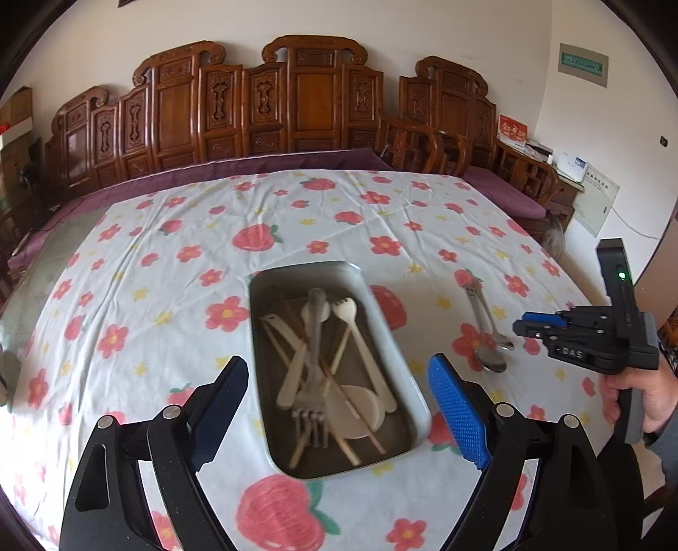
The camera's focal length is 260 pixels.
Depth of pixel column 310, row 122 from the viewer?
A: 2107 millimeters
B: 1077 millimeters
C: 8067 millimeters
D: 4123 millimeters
B
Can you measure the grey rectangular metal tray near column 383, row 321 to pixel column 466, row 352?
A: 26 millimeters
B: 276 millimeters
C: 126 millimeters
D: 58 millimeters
C
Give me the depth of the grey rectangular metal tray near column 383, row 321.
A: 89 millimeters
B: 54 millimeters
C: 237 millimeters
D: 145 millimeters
C
